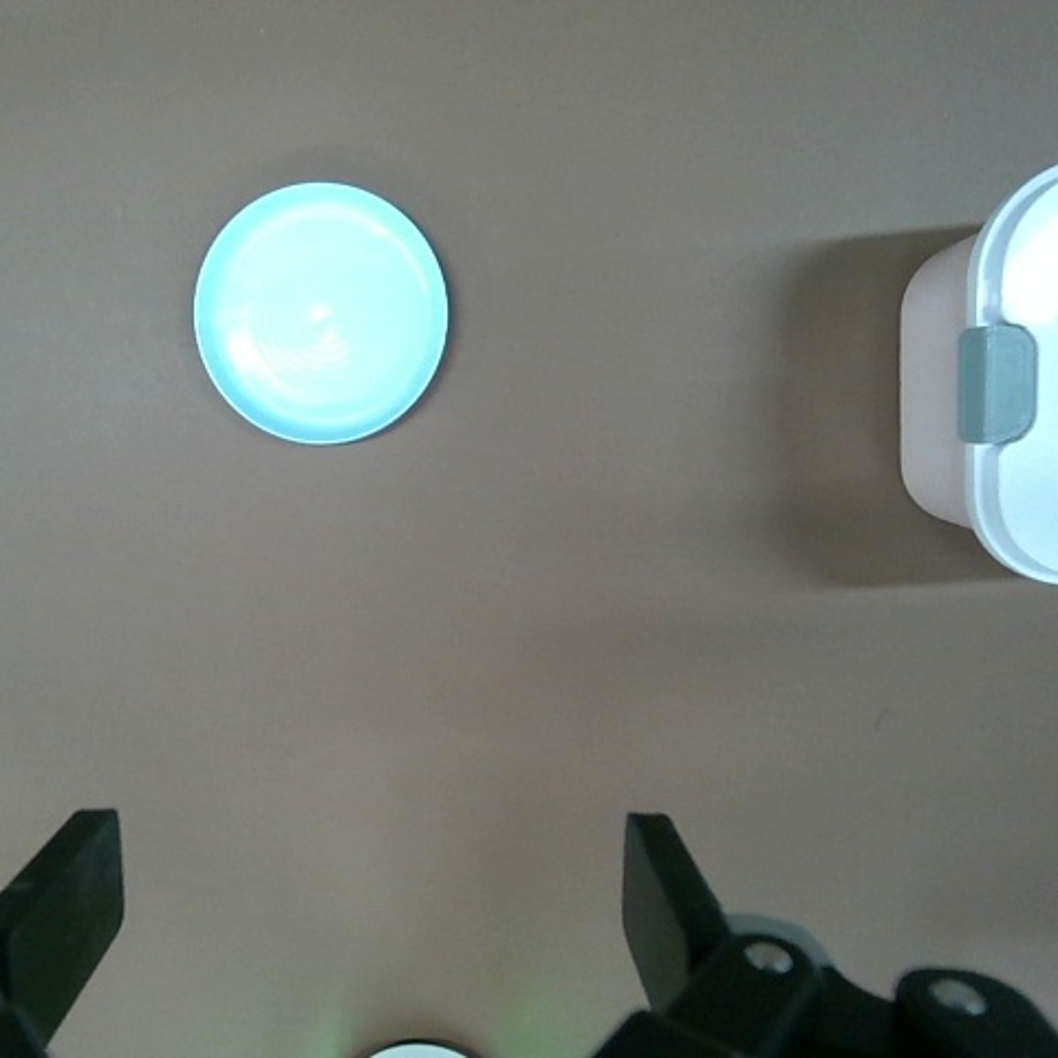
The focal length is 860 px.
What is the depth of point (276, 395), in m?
0.638
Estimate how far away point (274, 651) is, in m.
0.674
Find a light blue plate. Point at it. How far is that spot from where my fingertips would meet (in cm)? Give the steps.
Where the fingertips would meet: pixel (372, 861), depth ≈ 16.4 cm
Light blue plate: pixel (318, 298), depth ≈ 62.7 cm
Forward = object depth - fingertip depth = 62.7 - 16.4 = 46.3 cm
Right of the fingertips ≈ -6.8 cm
Down from the fingertips ≈ -23.8 cm
Total distance = sqrt(forward^2 + right^2 + down^2) = sqrt(46.3^2 + (-6.8)^2 + (-23.8)^2) = 52.5 cm
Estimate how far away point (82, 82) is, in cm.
61.8
